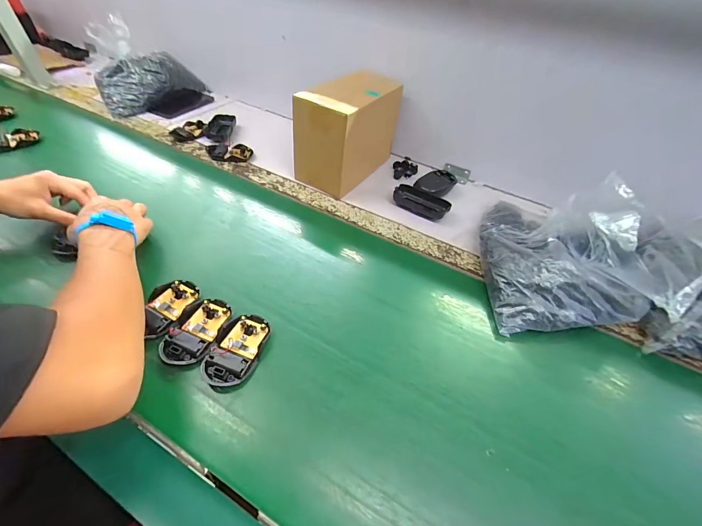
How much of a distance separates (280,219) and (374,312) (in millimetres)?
250

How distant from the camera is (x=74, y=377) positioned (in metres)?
0.230

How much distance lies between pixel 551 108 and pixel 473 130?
23.2 cm

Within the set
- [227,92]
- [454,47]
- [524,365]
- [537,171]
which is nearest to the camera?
[524,365]

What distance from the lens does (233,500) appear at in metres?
0.297

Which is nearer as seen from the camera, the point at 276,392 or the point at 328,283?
the point at 276,392

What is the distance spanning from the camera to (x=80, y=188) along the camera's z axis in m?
0.516

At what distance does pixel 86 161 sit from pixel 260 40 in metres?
0.931

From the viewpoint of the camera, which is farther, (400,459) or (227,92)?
(227,92)

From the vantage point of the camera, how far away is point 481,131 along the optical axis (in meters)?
0.854

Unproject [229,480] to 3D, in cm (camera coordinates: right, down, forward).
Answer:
(-11.9, 21.2, 30.8)

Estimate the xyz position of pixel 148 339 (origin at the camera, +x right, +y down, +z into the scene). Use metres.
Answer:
(-0.247, 0.093, 0.385)

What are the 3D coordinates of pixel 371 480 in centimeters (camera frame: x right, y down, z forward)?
(2.1, 21.7, 31.6)

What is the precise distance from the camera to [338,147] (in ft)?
1.806

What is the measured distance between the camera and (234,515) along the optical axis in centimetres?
29.0

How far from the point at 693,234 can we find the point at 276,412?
0.627 metres

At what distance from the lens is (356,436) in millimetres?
341

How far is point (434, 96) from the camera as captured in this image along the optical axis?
3.387 ft

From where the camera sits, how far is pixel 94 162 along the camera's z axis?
643mm

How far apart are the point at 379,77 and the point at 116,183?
530 mm

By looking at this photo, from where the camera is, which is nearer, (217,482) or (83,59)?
(217,482)

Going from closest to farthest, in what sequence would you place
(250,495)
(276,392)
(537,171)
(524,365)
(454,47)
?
(250,495) → (276,392) → (524,365) → (537,171) → (454,47)

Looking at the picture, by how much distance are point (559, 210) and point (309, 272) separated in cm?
41.5
